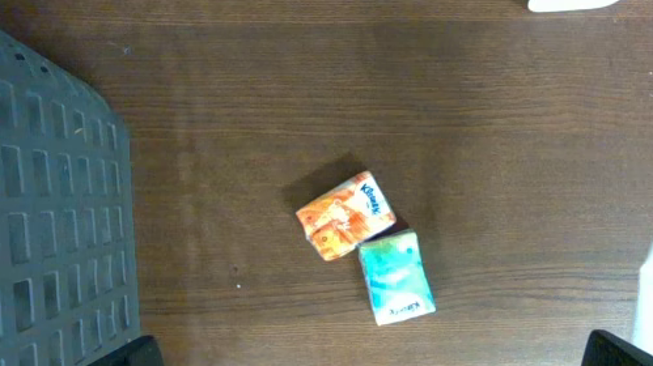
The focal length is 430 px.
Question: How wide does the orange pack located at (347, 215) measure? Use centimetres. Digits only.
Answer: 5.3

